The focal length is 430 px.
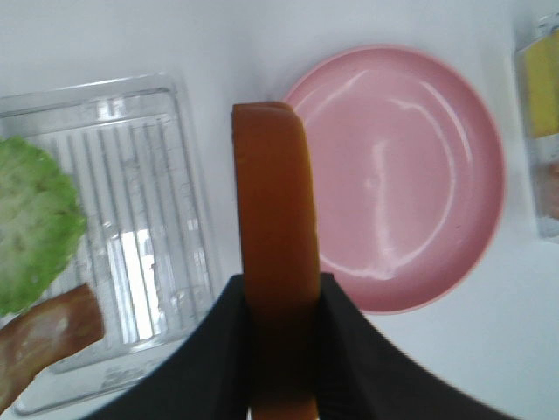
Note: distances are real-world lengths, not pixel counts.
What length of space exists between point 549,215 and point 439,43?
18.5cm

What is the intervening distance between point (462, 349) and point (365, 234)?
0.454 ft

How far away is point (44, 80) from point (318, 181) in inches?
8.75

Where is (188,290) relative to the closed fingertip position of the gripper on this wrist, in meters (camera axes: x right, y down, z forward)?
(-0.070, 0.046, 0.218)

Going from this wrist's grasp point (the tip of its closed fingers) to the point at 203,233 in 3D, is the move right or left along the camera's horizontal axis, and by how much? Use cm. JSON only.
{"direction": "left", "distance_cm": 5.9}

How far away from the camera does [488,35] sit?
0.394m

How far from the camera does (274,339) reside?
0.097m

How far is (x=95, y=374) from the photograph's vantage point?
32.3 centimetres

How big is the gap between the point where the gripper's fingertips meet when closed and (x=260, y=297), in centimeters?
2.7

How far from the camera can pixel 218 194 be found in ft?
1.135

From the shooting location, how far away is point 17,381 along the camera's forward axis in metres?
0.273

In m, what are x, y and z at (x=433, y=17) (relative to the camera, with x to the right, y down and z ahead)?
(0.137, -0.152, 0.384)

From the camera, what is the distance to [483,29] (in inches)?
15.48

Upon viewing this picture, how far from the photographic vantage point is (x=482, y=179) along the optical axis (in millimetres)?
370

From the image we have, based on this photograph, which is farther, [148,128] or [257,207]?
[148,128]

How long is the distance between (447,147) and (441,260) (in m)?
0.097

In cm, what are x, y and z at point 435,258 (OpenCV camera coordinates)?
(13.5, 5.8, 37.1)

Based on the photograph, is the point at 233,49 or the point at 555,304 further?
the point at 555,304

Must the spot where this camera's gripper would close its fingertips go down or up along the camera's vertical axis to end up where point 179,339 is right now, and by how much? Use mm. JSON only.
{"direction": "down", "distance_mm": 84}

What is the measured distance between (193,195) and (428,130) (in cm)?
20.8

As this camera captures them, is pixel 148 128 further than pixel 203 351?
Yes

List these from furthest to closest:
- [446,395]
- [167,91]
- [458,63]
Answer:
1. [458,63]
2. [167,91]
3. [446,395]

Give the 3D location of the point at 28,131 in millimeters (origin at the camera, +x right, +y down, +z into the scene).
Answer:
(-184, -43, 320)

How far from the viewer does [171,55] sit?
13.47 inches

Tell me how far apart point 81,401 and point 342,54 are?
302 millimetres

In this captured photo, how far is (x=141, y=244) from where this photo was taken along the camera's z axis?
333 mm

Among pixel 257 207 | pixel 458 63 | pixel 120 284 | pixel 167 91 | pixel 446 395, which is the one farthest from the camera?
pixel 458 63
